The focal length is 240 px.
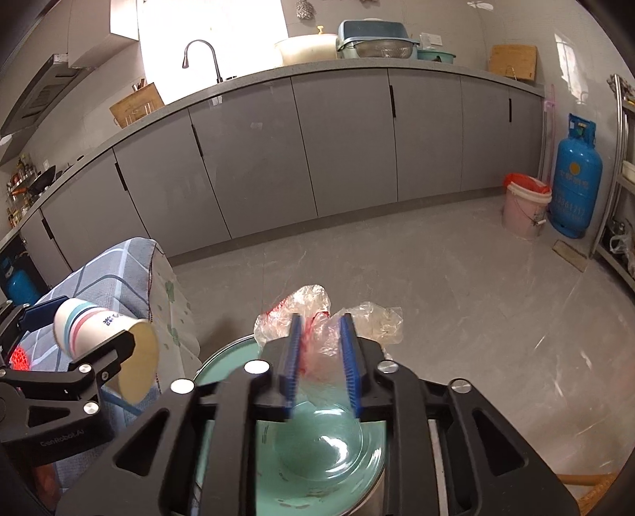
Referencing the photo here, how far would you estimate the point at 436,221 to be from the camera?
1097 millimetres

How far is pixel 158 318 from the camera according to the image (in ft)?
1.134

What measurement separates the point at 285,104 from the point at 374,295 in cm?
79.5

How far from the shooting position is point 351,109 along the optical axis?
854 mm

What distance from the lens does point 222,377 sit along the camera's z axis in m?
0.251

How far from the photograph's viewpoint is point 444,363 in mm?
570

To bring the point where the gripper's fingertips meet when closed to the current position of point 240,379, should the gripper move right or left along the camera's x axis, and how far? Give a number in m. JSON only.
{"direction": "left", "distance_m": 0.025}

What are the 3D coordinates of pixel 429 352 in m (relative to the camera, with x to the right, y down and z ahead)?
(0.317, 0.261, 0.612)

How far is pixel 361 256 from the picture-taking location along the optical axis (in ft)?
3.260

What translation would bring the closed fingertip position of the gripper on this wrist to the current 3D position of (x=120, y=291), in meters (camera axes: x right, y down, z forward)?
(-0.277, 0.006, 0.130)

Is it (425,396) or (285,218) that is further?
(285,218)

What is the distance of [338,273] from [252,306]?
1.141ft

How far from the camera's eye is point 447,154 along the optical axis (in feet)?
3.344

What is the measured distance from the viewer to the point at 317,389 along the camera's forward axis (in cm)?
11.4

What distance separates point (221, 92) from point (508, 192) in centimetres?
131.2

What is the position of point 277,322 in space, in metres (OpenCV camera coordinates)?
(-0.022, 0.033, 0.128)

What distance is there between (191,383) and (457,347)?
0.726m

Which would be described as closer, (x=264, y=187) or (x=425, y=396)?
(x=425, y=396)

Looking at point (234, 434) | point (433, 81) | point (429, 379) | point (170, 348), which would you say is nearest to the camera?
point (234, 434)

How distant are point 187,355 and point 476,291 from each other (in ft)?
2.899

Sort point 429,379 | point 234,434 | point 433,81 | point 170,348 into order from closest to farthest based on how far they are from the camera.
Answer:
point 234,434 < point 170,348 < point 429,379 < point 433,81

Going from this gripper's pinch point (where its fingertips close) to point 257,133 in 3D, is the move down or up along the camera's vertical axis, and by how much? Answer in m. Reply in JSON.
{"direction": "up", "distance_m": 0.543}

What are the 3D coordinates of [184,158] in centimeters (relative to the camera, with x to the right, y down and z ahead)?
(-55.8, -43.2, 85.3)

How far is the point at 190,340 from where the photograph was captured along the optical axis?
46.5 centimetres

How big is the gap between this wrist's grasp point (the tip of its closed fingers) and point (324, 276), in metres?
0.813

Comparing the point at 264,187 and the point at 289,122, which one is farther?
the point at 264,187

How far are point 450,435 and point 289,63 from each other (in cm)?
108.7
